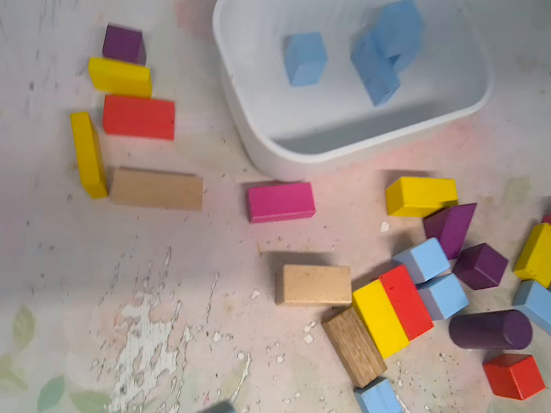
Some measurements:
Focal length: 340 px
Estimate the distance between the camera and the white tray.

~0.335 m

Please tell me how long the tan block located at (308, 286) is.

~0.062 m

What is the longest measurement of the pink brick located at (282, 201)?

~0.059 m

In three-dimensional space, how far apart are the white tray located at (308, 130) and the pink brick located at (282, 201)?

~0.084 m

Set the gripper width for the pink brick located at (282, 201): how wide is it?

~0.031 m

